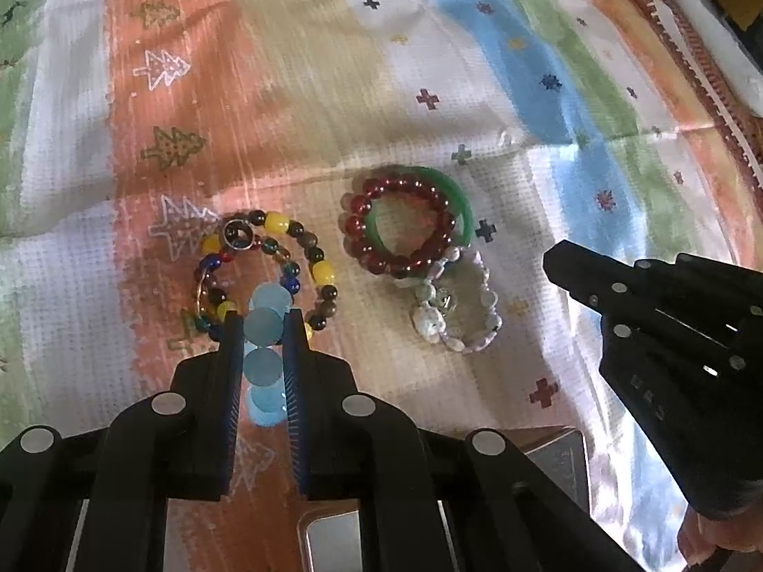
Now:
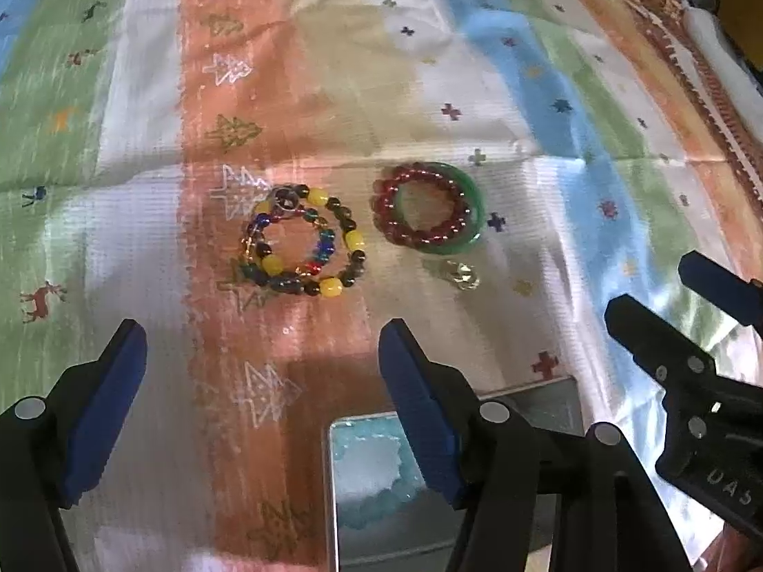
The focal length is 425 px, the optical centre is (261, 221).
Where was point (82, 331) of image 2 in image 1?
[30, 407]
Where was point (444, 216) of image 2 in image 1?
[426, 231]
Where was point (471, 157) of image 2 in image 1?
[454, 155]
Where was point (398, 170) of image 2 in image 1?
[370, 182]
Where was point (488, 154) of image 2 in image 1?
[473, 150]
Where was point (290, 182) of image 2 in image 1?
[242, 208]
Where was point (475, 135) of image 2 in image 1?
[458, 127]
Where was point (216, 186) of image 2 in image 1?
[156, 221]
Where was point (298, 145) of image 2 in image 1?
[249, 158]
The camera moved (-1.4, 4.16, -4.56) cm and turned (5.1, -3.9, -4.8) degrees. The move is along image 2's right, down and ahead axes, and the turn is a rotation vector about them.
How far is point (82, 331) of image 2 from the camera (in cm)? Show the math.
Match in image 1: (30, 407)
Lens distortion: too large to triangulate
Depth by eye ≈ 23.6 cm
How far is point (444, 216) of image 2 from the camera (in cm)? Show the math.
Match in image 1: (426, 231)
Lens distortion: too large to triangulate
Depth by eye ≈ 28.8 cm
